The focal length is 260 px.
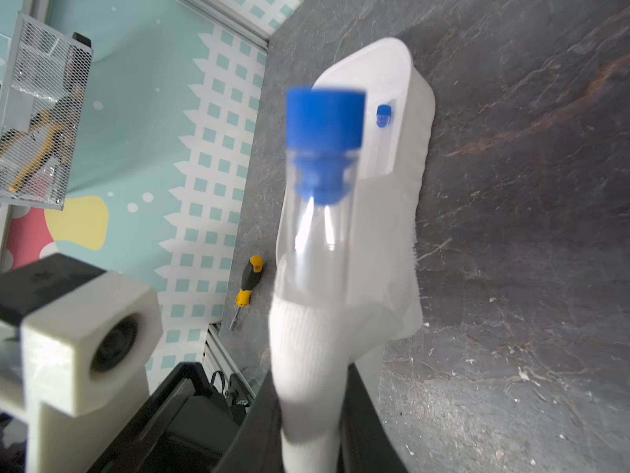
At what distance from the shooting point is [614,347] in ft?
0.520

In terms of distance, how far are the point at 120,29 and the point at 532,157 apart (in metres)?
0.750

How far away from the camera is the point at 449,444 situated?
219 mm

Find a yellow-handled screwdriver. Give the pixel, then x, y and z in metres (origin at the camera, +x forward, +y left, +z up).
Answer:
(247, 278), at (0.498, 0.128, -0.074)

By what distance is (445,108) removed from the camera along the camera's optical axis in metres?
0.256

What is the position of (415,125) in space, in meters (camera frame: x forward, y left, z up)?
(0.235, -0.089, 0.092)

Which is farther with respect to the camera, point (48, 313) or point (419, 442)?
point (419, 442)

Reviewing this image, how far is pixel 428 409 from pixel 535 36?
0.295 metres

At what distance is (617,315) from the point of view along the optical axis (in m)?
0.159

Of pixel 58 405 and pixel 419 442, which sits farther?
pixel 419 442

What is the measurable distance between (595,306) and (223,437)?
0.221 metres

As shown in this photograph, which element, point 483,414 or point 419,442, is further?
point 419,442

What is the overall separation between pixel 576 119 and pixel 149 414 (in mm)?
307

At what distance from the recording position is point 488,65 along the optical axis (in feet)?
0.756

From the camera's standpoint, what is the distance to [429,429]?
23.3 centimetres

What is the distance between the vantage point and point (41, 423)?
8.3 centimetres

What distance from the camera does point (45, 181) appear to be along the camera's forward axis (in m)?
0.396

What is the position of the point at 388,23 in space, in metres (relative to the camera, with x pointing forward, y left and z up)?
(0.333, -0.093, 0.254)
